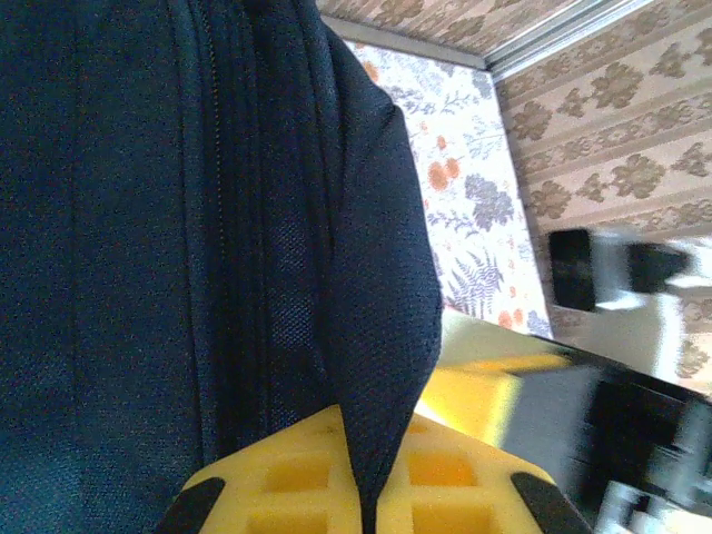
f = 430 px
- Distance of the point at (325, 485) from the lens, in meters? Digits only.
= 0.066
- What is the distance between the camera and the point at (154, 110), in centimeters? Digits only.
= 10.7
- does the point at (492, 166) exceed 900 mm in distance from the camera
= no
